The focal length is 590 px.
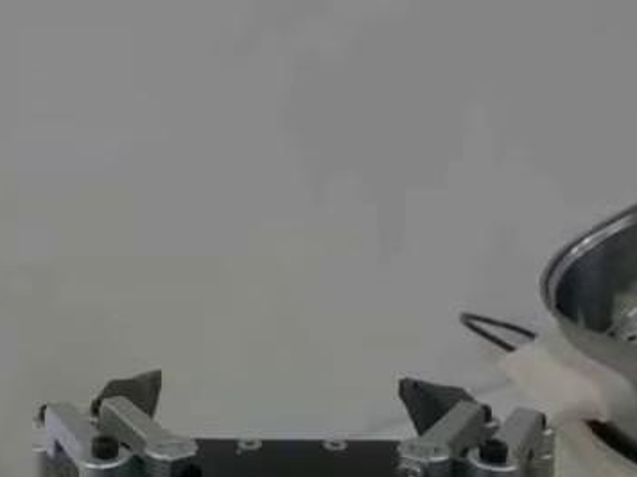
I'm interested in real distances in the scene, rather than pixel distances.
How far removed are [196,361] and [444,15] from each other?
1.546 ft

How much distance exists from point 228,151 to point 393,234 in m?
0.205

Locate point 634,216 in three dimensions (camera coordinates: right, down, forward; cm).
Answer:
(23.2, -1.6, 46.8)

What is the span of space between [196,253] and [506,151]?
0.359 meters

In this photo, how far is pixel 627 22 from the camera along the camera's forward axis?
2.159 feet

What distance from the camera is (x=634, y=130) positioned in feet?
2.226

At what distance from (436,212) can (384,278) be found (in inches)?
3.66

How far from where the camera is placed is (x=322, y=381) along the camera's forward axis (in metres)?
0.709

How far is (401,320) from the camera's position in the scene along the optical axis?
69.7 centimetres

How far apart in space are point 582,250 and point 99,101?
49.3 cm

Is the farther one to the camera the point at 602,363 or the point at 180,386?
the point at 180,386

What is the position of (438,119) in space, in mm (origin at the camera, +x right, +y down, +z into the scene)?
(126, -127, 656)

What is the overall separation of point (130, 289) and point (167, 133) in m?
0.186

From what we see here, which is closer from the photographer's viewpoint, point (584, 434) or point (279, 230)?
point (584, 434)

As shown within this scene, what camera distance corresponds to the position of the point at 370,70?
642 mm

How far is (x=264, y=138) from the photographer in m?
0.651

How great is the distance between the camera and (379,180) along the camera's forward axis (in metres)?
0.664

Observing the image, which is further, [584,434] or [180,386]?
[180,386]

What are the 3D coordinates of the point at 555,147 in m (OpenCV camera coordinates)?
(0.252, -0.097, 0.673)

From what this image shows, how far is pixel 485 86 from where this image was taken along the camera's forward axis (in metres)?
0.655

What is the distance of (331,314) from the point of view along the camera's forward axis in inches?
27.25
